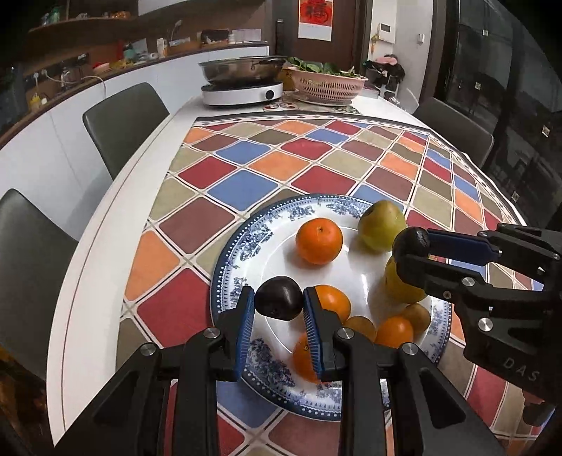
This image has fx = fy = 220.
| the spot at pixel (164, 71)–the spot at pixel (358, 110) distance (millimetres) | 1540 |
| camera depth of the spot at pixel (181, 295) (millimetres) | 171 |
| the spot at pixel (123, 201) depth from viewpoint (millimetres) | 257 |
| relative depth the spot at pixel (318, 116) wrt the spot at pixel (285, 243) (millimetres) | 257 |
